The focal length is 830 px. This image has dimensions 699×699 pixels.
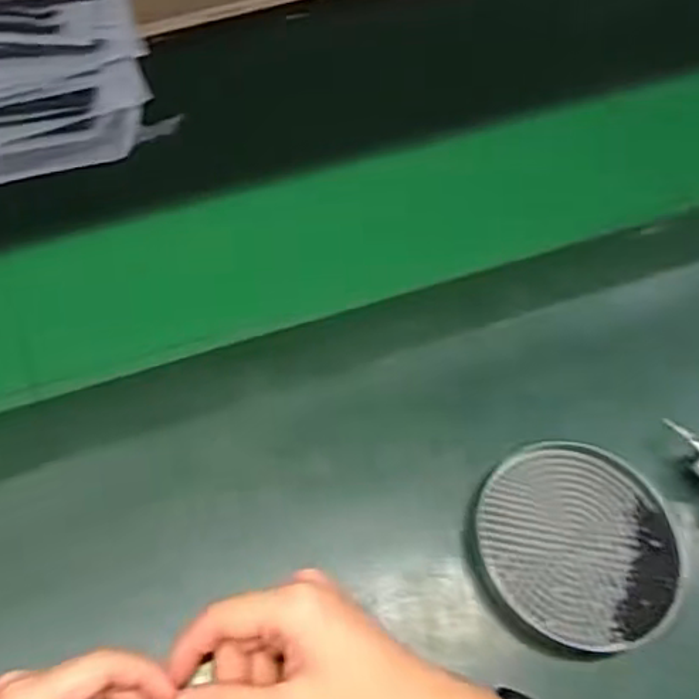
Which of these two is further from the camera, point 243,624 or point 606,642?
point 606,642

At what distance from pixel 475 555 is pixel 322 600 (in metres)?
0.118

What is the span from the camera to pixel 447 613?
488 millimetres

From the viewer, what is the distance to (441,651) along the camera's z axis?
1.574 ft

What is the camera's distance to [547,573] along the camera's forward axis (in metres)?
0.504

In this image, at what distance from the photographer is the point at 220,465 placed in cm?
50.6

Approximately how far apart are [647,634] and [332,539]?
0.175m

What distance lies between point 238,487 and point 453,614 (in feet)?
0.454

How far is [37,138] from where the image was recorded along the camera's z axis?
57.0 centimetres

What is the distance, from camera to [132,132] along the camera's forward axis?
61.0 cm

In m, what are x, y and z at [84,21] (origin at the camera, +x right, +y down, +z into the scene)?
(-0.172, -0.212, 0.501)

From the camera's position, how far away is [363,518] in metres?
0.504

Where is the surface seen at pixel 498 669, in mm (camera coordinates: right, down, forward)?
(76, 170, 480)

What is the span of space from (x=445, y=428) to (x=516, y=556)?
0.082 meters

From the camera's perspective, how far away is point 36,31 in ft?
1.575

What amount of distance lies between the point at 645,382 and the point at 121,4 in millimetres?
421

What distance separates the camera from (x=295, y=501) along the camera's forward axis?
49.9 centimetres

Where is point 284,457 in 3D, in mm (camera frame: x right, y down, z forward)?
(-42, 63, 507)

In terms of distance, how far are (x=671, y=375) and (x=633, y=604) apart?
15.3cm
